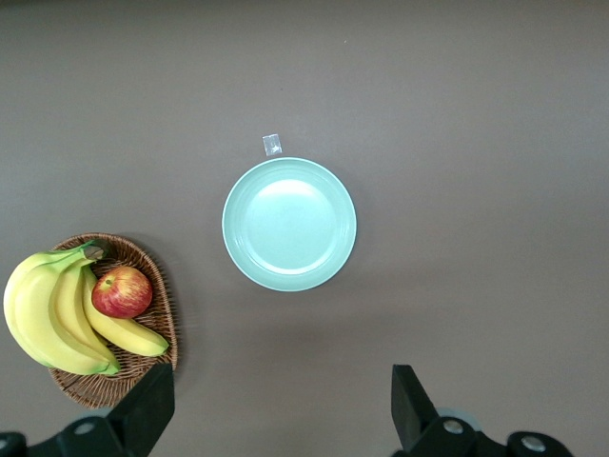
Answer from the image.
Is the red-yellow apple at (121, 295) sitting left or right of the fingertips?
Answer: left
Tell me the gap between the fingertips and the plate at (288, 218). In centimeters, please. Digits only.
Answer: 40.6
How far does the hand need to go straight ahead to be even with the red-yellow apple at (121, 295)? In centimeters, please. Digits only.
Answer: 33.5
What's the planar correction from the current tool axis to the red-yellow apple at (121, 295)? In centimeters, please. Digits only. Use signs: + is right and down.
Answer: -24.6, 5.4
